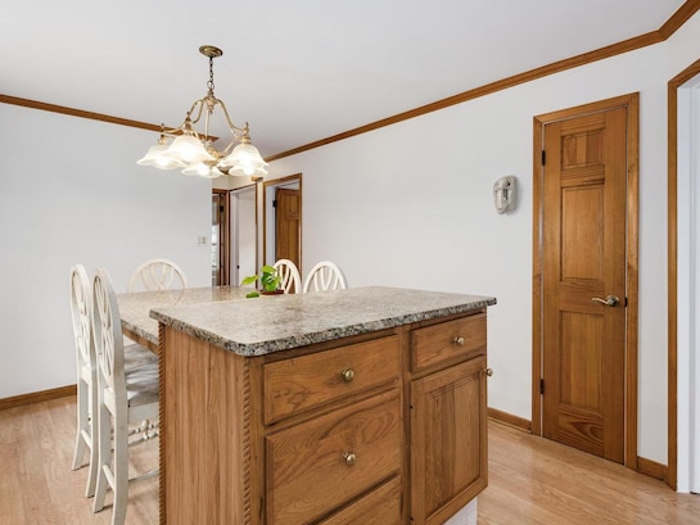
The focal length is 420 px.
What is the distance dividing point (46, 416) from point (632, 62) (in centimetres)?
440

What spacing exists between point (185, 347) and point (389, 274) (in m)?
2.55

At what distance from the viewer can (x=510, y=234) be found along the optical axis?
2.75 m

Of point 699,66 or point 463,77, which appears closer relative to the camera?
point 699,66

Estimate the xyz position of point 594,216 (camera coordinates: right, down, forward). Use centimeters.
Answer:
(141, -27, 236)

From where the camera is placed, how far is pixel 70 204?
3480 mm

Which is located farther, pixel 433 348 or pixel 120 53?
pixel 120 53

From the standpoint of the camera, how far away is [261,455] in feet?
3.28

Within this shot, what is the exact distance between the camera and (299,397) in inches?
41.6

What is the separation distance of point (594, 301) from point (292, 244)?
368 centimetres

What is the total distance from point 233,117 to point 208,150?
148 cm

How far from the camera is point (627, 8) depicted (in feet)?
6.19

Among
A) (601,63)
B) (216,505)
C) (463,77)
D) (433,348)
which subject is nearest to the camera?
(216,505)

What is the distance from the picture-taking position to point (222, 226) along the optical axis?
237 inches

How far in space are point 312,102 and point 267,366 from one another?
268cm

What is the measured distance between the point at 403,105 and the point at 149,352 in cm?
250

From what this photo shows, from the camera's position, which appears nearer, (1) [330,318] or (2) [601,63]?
(1) [330,318]

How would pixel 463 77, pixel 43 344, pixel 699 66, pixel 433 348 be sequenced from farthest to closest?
pixel 43 344, pixel 463 77, pixel 699 66, pixel 433 348

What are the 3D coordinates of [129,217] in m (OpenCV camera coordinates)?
(-1.97, -0.41, 3.78)

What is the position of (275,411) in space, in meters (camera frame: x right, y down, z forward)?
(-0.18, 0.35, 1.01)

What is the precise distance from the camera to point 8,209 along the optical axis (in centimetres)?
322

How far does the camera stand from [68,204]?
3475 mm

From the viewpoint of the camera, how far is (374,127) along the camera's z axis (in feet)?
12.2
